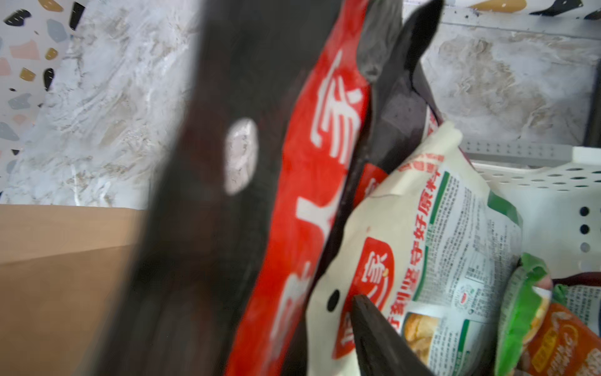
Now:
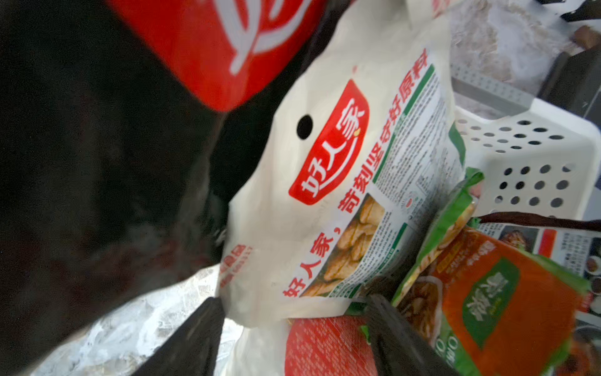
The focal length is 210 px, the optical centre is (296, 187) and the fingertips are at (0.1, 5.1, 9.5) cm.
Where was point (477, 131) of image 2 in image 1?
[521, 179]
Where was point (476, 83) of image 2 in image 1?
[494, 151]
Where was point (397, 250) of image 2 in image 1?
[466, 352]
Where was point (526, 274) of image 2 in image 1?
out of view
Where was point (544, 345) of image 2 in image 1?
out of view
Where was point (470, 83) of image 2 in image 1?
[487, 153]
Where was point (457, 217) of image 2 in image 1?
[531, 317]
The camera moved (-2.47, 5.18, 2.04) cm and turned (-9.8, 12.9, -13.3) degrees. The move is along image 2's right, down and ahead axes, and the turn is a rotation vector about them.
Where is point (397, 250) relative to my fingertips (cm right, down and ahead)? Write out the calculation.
Match in image 1: (466, 352)
Lens distortion: small
Corrected for the turn = (466, 352) rotated by (9.8, -12.9, 13.3) degrees = (358, 308)
Disparity in y = 308 − 250 = 58 px
Pixels from centre = 308 − 187 = 121 px
Depth = (focal length × move down − pixels from centre × move ahead) / disparity = (210 × 5.18 − 121 × 2.04) / 58 = (1087.8 − 246.84) / 58 = 840.96 / 58 = 14.5 cm
Right of the camera ≈ 7.0 cm
Down from the camera ≈ 4.1 cm
Offset = (right, down, depth) − fingertips = (7.0, 4.1, 14.5) − (0.1, 5.1, 9.5) = (6.9, -1.0, 5.0) cm
Between the fingers? no
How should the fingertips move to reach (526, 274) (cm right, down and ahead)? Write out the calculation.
Match in image 1: out of view, so can't triangulate
Depth ≈ 11.0 cm
Right of the camera ≈ 12.1 cm
Down from the camera ≈ 4.3 cm
Offset = (right, down, depth) − fingertips = (12.1, 4.3, 11.0) − (0.1, 5.1, 9.5) = (12.0, -0.8, 1.5) cm
Between the fingers? no
